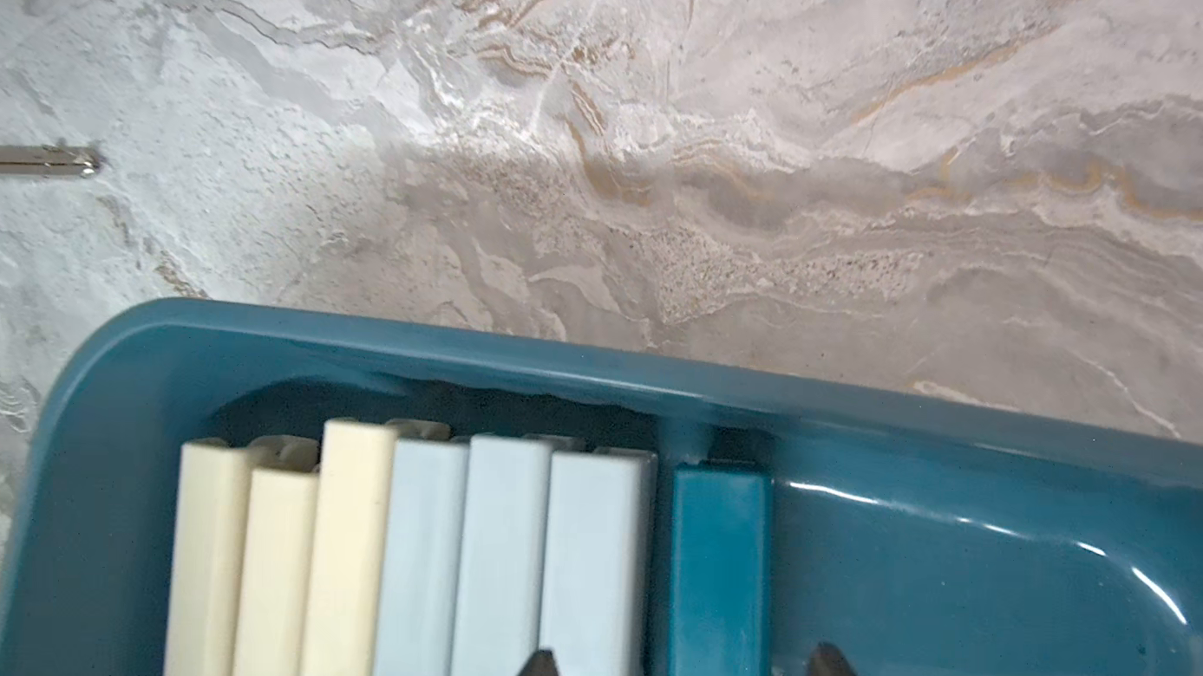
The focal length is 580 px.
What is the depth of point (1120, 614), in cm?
15.8
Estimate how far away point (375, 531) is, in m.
0.18
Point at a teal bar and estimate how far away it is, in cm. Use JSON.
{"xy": [716, 604], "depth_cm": 15.5}
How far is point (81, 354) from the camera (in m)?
0.16
